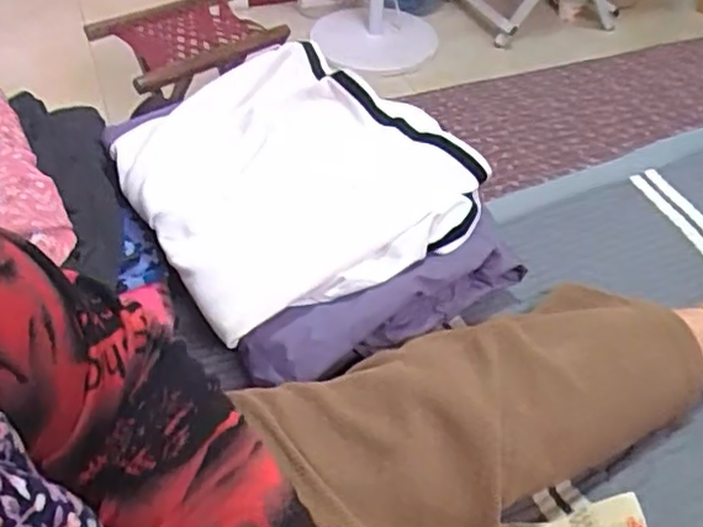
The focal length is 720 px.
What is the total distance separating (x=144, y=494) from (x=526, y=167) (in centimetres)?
66.4

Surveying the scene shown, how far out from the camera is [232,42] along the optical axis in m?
1.434

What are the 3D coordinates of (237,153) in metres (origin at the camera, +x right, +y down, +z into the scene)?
(-0.118, -0.113, 0.737)

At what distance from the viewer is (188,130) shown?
747mm

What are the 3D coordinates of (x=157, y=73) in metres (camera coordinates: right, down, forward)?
(-0.358, -0.351, 1.319)

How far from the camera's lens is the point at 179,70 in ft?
4.505

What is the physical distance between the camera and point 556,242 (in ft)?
2.615

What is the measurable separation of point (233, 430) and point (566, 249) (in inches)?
20.69

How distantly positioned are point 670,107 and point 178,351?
0.817 m

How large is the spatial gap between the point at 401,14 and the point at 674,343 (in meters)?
1.817

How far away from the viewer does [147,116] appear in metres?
0.753

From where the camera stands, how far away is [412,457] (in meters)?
0.489

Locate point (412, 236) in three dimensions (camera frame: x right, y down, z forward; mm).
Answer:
(56, -25, 655)

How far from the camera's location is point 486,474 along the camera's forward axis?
49.8cm

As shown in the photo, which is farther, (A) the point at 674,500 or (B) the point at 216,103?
(B) the point at 216,103

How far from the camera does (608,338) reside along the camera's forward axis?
0.626 meters

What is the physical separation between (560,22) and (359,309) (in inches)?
74.56

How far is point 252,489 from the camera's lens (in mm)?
344

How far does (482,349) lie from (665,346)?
187 millimetres

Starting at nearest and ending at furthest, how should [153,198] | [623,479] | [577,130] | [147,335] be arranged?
1. [147,335]
2. [623,479]
3. [153,198]
4. [577,130]

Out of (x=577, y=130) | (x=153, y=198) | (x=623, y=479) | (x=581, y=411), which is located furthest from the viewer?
(x=577, y=130)

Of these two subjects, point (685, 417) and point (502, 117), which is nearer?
point (685, 417)

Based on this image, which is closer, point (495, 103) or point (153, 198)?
point (153, 198)
